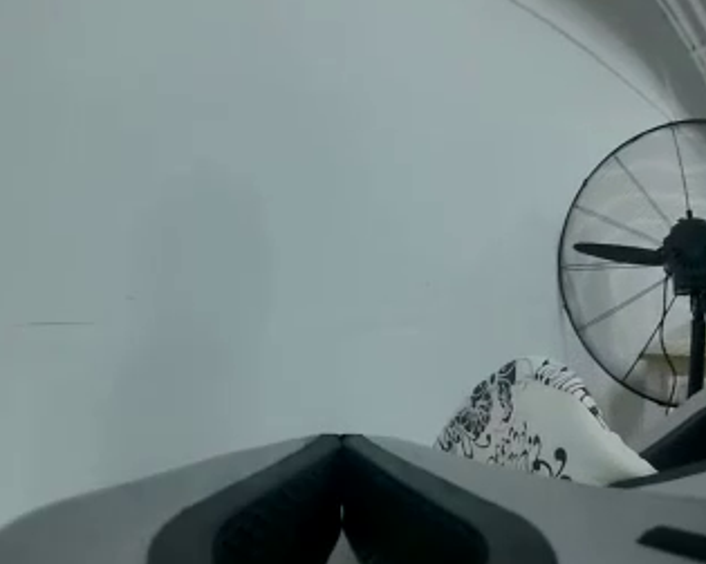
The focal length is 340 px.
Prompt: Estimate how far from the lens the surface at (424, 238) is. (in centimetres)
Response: ~75.9 centimetres.

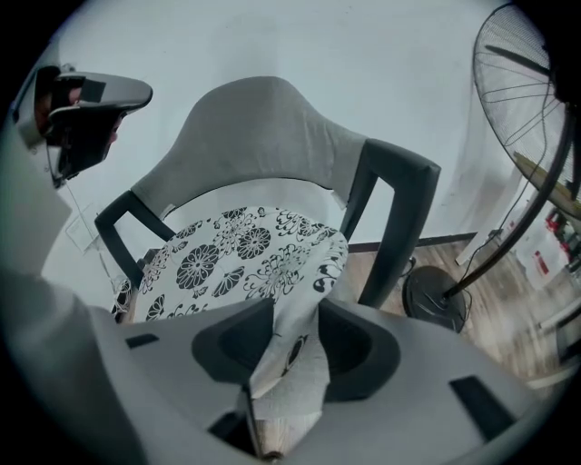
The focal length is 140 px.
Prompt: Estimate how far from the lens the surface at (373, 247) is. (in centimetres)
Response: ~76.6 centimetres.

